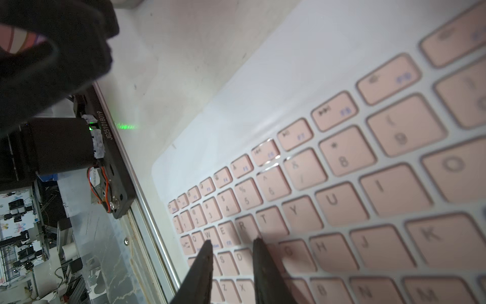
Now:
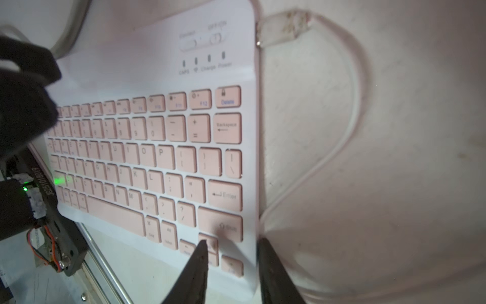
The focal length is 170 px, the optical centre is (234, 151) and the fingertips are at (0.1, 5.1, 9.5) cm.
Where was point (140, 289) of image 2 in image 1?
[181, 248]
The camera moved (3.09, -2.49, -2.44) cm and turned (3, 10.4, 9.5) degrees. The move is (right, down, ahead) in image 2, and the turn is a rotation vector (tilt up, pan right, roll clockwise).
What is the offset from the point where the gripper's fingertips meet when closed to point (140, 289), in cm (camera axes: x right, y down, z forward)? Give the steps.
Match in image 1: (181, 248)
Lens distortion: small
Without the rotation = (181, 248) rotated by (-3, -10.4, -9.5) degrees = (162, 279)
Shift in x = 162 − 140 = 22 px
Pixels from centre = 162 − 234 = -72 px
Depth = (focal length × move right − pixels from centre × move ahead) ÷ shift = (170 × 3.09 − (-72) × (-2.44)) ÷ 22 = (525.3 − 175.68) ÷ 22 = 349.62 ÷ 22 = 15.9 cm
Right of the camera ≈ -8.8 cm
Down from the camera ≈ 12.1 cm
From the fingertips = (right, down, depth) − fingertips = (-8.8, 12.1, 15.9) − (0.1, 5.1, 9.5) = (-8.9, 7.0, 6.4) cm
Is that point where the fingertips would close? no
